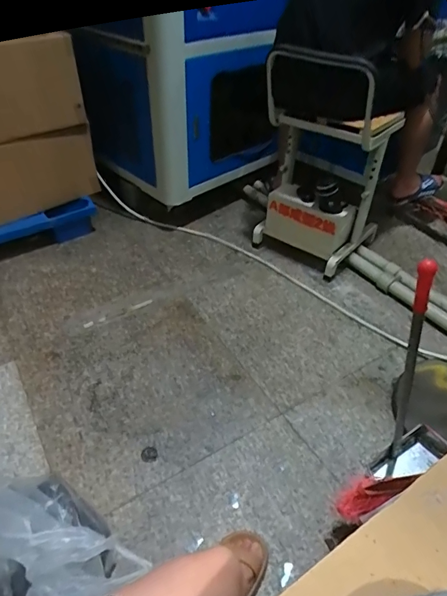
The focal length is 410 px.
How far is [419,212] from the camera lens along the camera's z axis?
2.022m

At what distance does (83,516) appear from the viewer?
0.857 meters

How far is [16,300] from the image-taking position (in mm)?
1480

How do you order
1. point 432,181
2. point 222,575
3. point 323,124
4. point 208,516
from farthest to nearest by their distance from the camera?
point 432,181 > point 323,124 > point 208,516 > point 222,575

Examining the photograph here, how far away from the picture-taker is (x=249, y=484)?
3.369ft

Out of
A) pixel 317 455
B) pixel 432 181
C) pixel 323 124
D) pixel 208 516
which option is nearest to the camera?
pixel 208 516

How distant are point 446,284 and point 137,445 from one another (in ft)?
4.242

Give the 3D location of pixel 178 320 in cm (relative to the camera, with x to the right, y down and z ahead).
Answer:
(-16.1, 8.0, 146.1)

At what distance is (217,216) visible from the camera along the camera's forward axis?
6.112 feet

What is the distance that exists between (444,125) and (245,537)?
6.243 feet

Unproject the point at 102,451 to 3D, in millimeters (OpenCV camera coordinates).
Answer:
(-323, 409, 1098)

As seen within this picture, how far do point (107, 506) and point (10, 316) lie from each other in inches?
30.90

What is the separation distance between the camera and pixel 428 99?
1.512m

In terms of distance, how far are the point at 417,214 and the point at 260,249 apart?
833mm

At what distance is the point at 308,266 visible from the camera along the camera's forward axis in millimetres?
1634

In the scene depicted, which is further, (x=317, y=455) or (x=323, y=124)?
(x=323, y=124)

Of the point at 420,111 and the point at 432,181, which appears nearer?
the point at 420,111

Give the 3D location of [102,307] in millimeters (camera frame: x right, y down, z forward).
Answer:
(-438, 33, 1491)

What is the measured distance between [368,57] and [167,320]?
1007mm

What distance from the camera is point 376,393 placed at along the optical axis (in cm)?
125.1

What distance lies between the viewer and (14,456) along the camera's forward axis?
1081 mm

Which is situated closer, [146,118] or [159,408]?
[159,408]

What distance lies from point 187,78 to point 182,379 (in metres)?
0.951
